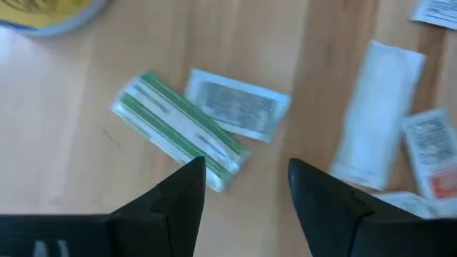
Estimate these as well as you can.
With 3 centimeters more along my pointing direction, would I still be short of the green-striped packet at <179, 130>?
yes
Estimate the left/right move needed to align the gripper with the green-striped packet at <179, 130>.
Just about 42 millimeters left.
